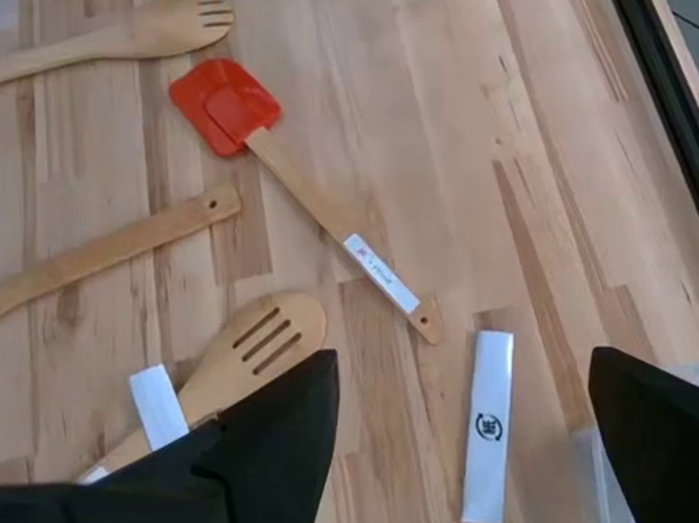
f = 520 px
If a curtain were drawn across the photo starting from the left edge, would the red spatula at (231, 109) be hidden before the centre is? yes
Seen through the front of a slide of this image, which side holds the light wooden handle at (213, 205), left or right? left
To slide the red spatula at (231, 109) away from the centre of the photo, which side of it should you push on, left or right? right
